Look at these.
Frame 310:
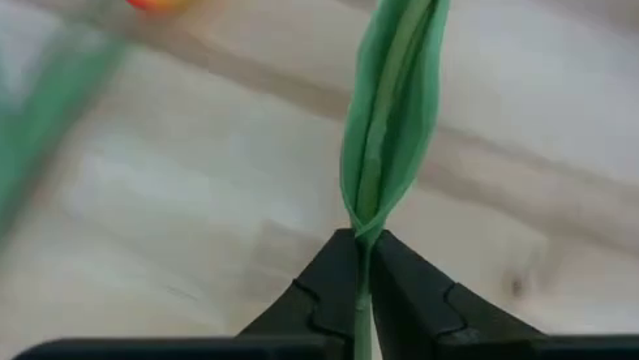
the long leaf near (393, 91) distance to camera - 0.103 metres
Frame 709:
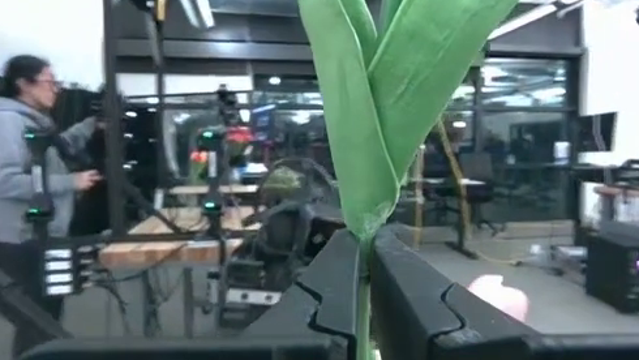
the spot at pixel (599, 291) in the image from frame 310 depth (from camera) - 0.146 metres
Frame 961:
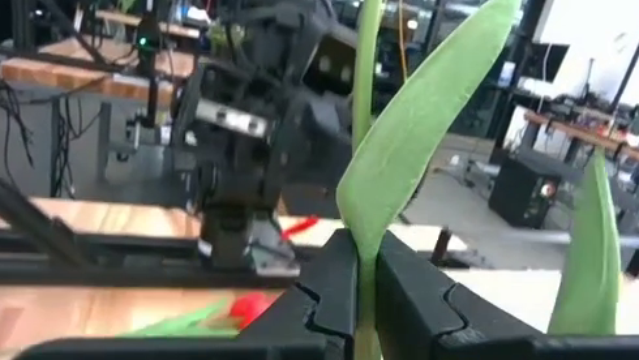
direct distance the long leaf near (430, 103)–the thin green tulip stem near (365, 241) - 0.035 metres
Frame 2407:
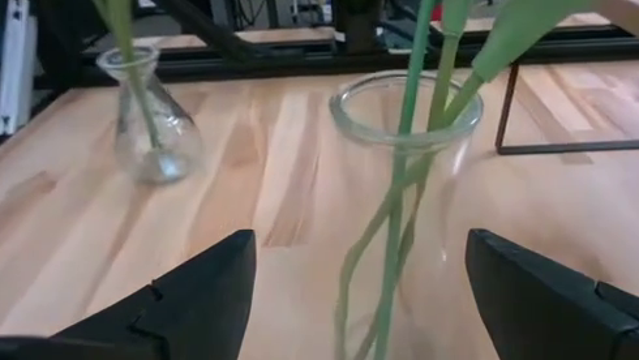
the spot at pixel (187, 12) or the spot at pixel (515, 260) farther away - the spot at pixel (187, 12)
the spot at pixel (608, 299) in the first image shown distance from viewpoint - 0.145 metres
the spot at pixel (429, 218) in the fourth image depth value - 0.292 metres
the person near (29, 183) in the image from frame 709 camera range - 1.604 metres
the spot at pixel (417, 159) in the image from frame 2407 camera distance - 0.138 metres
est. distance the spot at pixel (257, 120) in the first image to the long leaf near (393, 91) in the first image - 0.074 metres
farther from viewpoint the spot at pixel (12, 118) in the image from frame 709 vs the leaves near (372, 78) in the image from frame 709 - the spot at pixel (12, 118) in the image from frame 709
